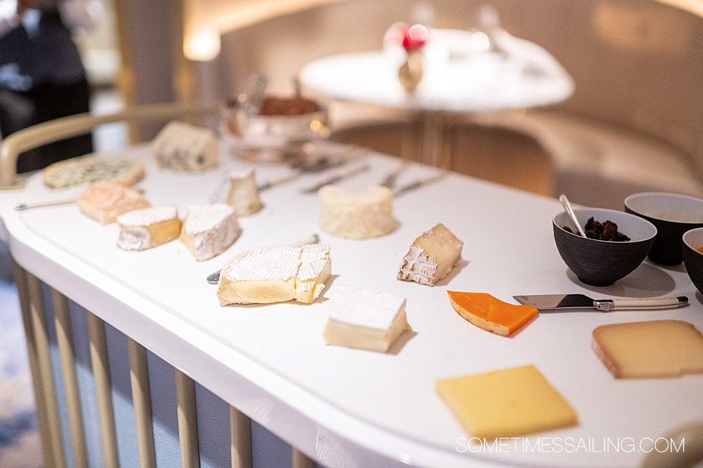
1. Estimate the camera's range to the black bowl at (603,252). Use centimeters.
The range from the camera to the black bowl at (603,252) is 117.9 cm.
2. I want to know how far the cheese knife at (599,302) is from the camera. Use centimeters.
The cheese knife at (599,302) appears at a camera distance of 116.5 cm.
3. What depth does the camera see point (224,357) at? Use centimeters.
The depth of point (224,357) is 108.0 cm.
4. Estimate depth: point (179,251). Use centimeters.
From the viewpoint of this photo, point (179,251) is 131.8 cm away.
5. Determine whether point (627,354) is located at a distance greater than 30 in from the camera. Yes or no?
Yes
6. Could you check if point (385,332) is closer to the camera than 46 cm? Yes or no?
No
